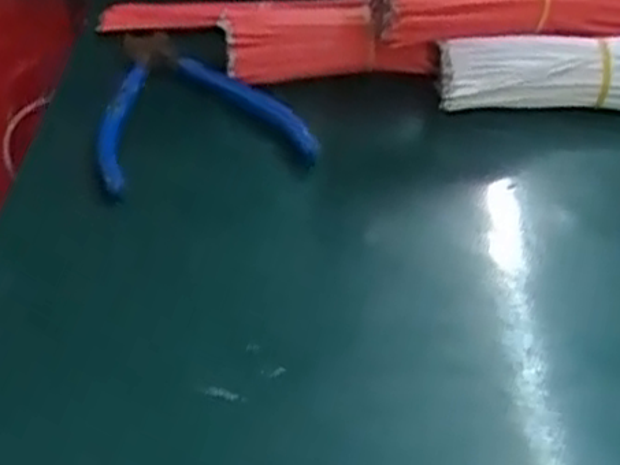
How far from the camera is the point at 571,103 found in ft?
1.61

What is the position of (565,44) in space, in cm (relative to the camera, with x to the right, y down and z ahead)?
(12.7, -9.3, 49.3)

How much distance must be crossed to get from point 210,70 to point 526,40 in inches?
6.50

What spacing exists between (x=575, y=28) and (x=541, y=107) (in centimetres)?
6.2

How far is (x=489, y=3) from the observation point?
473 millimetres

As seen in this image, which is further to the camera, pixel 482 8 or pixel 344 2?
pixel 344 2

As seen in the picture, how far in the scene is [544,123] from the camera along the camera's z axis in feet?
1.59

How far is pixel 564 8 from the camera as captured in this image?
1.630 feet

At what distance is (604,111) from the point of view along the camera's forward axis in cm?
49.1

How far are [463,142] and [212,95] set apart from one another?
0.14 m

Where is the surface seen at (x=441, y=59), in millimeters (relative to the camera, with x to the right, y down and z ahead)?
(66, -87, 500)

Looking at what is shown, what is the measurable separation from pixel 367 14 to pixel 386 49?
0.94 inches

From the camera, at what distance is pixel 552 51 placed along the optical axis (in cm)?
48.6

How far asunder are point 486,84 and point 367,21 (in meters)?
0.08

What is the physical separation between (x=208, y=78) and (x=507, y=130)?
0.16 m

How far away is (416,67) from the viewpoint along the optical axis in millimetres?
522

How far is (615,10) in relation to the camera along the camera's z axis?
0.50 meters

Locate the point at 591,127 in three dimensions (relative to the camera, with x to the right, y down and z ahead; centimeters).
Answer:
(13.8, -5.1, 48.6)

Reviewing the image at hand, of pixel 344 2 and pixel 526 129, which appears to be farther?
pixel 344 2

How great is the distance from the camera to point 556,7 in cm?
49.5
